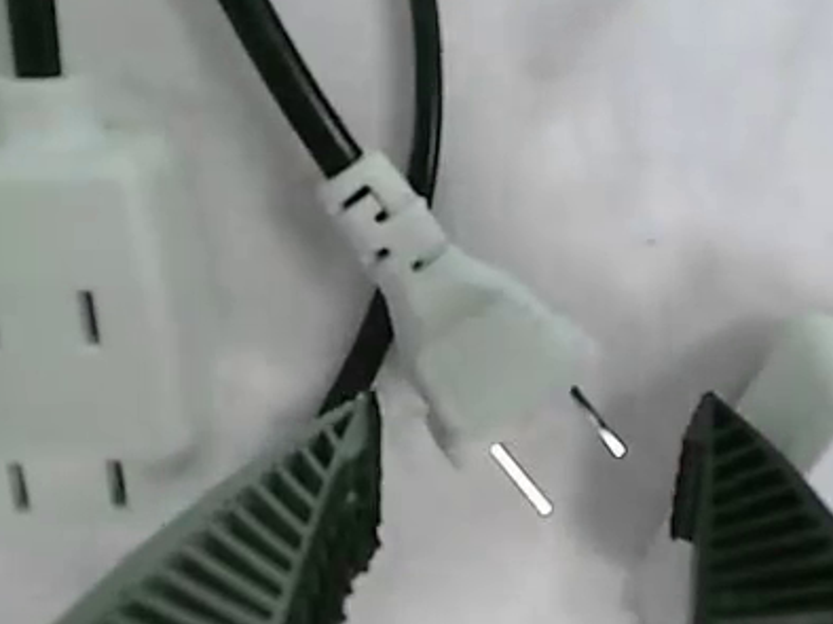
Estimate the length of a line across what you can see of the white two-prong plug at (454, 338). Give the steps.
Actual span ≈ 1.8 cm
Edges: (413, 380), (513, 280)
Span in the image = √((513 - 413)² + (380 - 280)²) = 141 px
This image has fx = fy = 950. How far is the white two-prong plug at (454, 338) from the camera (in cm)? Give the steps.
Depth = focal length × actual span / span in the image = 950 × 1.8 / 141 = 12.1 cm
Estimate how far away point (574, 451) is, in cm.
13.9
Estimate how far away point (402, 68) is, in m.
0.123
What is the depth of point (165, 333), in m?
0.117
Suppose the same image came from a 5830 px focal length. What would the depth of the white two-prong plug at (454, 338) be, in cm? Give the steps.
Depth = focal length × actual span / span in the image = 5830 × 1.8 / 141 = 74.4 cm
